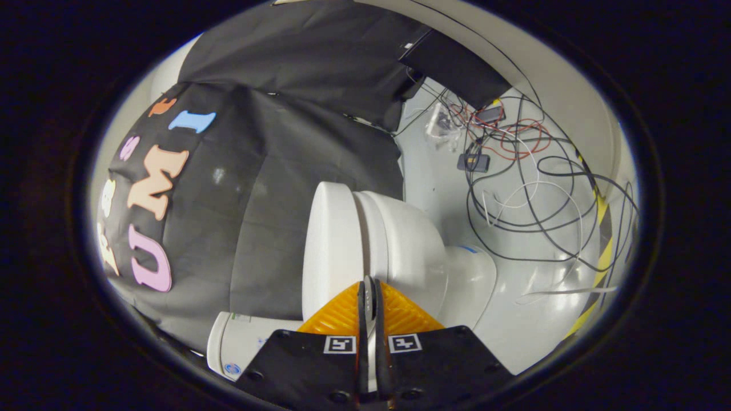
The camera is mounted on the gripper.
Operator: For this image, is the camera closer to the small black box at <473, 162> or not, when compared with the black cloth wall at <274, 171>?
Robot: yes
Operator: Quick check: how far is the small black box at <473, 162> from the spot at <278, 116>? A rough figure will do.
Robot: 93 centimetres
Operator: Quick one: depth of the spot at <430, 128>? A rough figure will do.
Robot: 69 centimetres
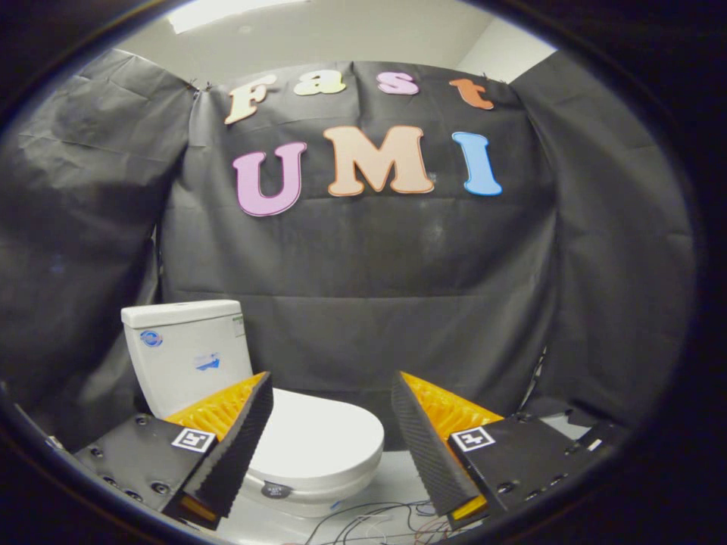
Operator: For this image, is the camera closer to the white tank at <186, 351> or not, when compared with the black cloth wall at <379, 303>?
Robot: yes
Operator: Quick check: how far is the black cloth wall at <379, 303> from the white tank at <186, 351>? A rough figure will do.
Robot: 60 centimetres
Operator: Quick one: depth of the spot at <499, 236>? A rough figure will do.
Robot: 76 centimetres
